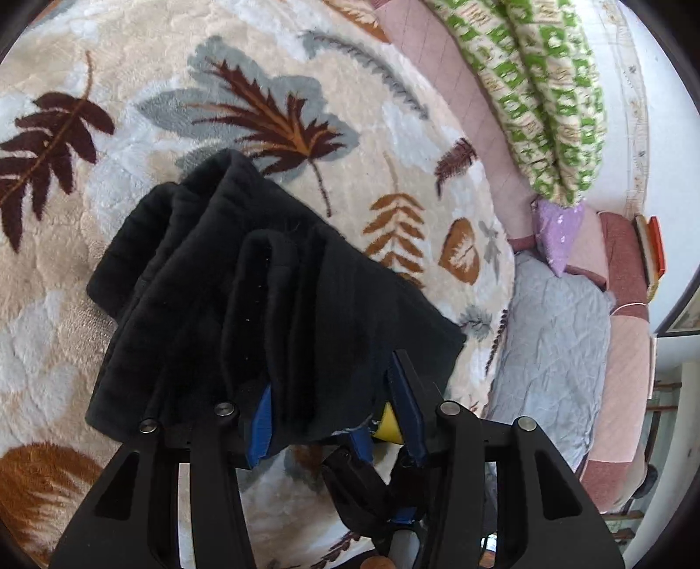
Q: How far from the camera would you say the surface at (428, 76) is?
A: About 319 millimetres
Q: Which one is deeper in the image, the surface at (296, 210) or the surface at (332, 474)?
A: The surface at (332, 474)
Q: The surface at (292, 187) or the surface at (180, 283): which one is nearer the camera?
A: The surface at (180, 283)
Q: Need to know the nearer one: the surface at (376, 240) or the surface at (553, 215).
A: The surface at (376, 240)
